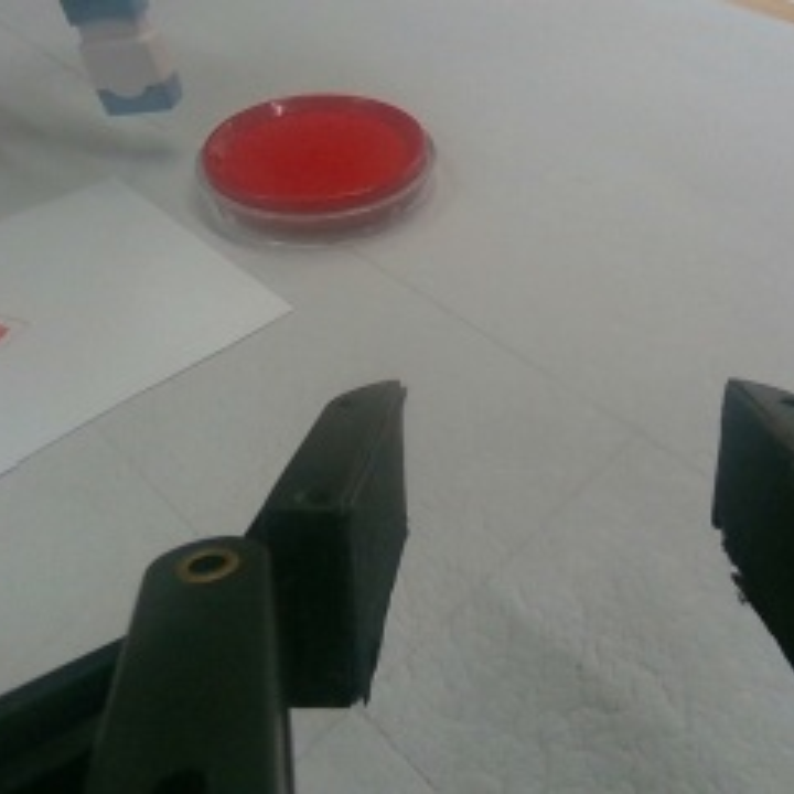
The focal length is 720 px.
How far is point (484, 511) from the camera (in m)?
0.163
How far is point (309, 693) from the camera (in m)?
0.074
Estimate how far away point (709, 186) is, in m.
0.264
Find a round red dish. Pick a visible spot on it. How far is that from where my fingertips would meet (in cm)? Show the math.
Where the fingertips would meet: pixel (555, 438), depth ≈ 11.2 cm
Round red dish: pixel (315, 160), depth ≈ 24.3 cm
Forward = object depth − fingertip depth = 24.3 − 11.2 = 13.1 cm
Right of the fingertips ≈ -7.0 cm
Down from the fingertips ≈ -8.6 cm
Distance = √(forward² + right² + down²) = √(13.1² + (-7.0)² + (-8.6)²) = 17.2 cm
